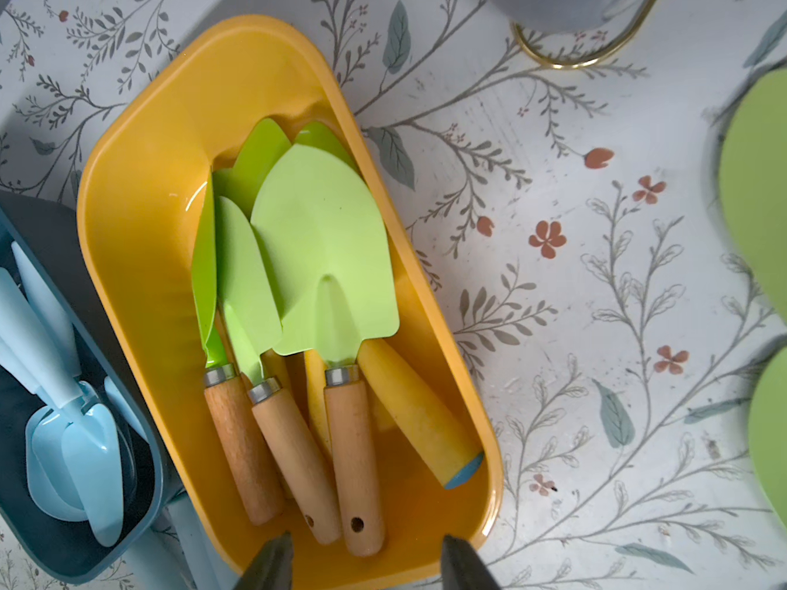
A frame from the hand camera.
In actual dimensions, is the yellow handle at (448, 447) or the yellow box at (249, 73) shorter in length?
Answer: The yellow handle.
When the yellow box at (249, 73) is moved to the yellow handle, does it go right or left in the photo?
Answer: Right.
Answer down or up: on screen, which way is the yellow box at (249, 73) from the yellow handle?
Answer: Up.
